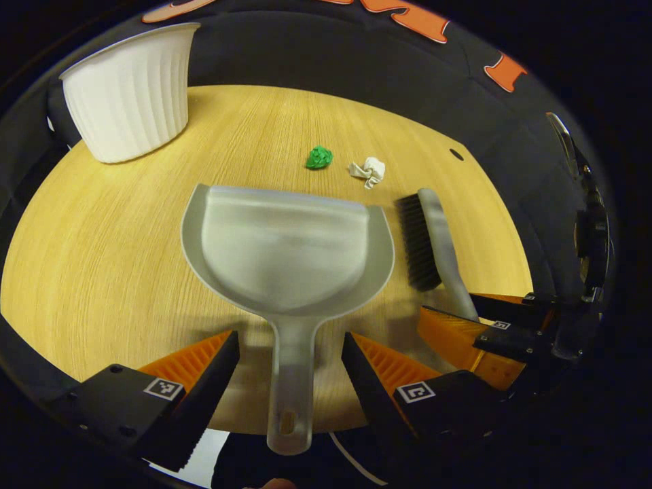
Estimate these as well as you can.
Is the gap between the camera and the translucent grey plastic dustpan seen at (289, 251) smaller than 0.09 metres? no
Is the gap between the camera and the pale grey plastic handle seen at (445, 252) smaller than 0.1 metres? no
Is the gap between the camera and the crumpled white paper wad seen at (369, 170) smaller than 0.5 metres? yes
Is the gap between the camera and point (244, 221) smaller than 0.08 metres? no
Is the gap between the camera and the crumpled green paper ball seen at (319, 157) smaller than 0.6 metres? yes
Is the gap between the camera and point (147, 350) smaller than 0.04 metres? no
